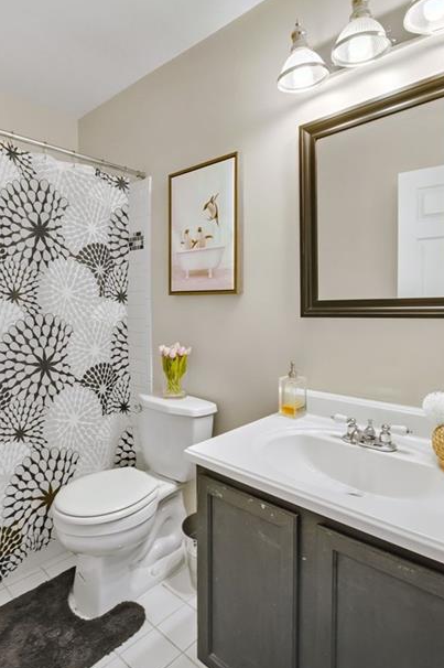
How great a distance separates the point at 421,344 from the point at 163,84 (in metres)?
1.77

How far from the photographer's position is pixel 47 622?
1557mm

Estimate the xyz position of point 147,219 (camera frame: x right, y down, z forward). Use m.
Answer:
(-0.41, -0.62, 2.08)

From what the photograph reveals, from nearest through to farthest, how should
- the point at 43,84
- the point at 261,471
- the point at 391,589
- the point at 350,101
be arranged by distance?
the point at 391,589 < the point at 261,471 < the point at 350,101 < the point at 43,84

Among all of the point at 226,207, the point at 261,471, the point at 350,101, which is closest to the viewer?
the point at 261,471

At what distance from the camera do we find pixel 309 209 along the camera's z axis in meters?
1.43

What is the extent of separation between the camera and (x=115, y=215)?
2.04m

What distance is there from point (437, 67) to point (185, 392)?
5.14ft

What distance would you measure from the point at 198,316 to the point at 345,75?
1137mm

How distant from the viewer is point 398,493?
1111 millimetres

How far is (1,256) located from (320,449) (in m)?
1.46

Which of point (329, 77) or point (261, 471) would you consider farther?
point (329, 77)

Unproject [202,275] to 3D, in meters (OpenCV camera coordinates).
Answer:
(-0.09, -0.28, 1.82)

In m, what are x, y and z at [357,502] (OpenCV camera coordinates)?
(0.30, 0.37, 0.88)

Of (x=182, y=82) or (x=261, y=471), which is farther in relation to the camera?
(x=182, y=82)

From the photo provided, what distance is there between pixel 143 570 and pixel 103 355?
0.99 metres

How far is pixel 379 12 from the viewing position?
1.22 meters

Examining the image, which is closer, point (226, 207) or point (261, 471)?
point (261, 471)

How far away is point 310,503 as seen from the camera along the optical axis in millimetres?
912

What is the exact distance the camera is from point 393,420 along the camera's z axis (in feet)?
4.12

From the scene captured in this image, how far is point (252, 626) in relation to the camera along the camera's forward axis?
1.10 metres

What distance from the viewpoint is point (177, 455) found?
5.80 feet

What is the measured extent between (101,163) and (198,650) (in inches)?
82.0
